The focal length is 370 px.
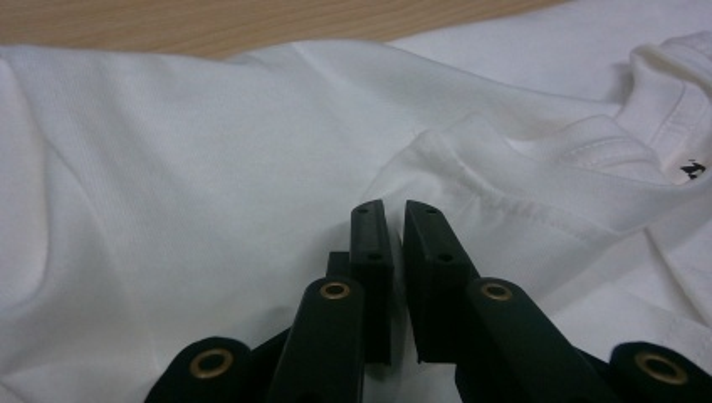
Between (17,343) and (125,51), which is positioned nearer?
(17,343)

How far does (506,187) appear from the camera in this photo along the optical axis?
0.456 ft

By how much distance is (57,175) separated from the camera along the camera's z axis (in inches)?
4.85

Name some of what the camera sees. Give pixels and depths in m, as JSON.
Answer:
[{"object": "shirt", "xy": [168, 168], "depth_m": 0.133}]

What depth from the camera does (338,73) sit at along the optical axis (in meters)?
0.174

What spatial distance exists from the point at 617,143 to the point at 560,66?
5.9 centimetres

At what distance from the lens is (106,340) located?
9.6cm

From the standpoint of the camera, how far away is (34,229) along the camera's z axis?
0.113 meters

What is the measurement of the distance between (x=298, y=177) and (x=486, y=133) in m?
0.085

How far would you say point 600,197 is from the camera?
136 mm

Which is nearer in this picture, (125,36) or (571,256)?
(571,256)

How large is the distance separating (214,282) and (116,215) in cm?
4.0

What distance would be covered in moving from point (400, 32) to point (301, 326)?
0.179 m

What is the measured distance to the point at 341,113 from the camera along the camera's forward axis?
16.6cm

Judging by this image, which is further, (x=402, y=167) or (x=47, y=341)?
(x=402, y=167)

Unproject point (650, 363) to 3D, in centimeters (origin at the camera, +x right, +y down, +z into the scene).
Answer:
(4.5, 2.4, 5.5)

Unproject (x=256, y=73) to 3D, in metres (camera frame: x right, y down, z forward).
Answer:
(-0.046, -0.059, 0.168)

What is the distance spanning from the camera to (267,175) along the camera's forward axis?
14.2cm
